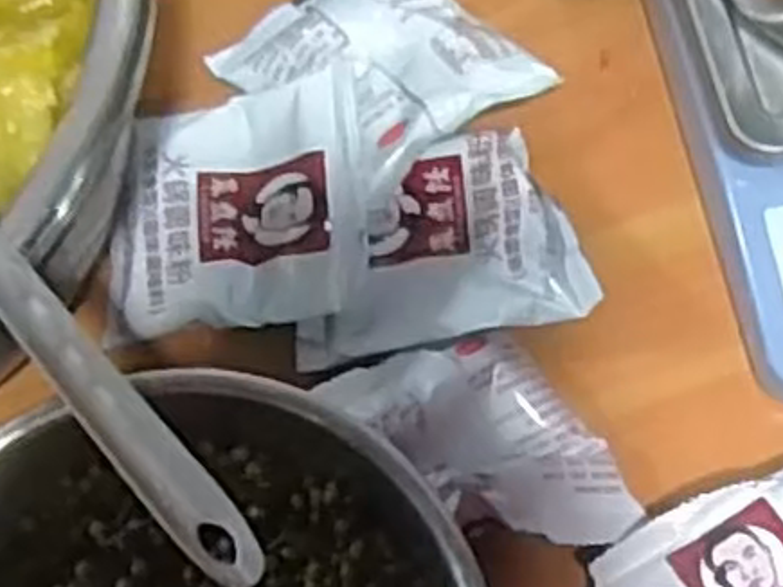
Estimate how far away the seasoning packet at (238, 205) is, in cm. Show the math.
Opposite edges: (238, 95), (238, 331)
Actual size ≈ 7.6 cm
Apparent size = 331 - 95 = 236 px
Focal length ≈ 1210 px
Depth = focal length * actual size / apparent size = 1210 * 7.6 / 236 = 39.0 cm
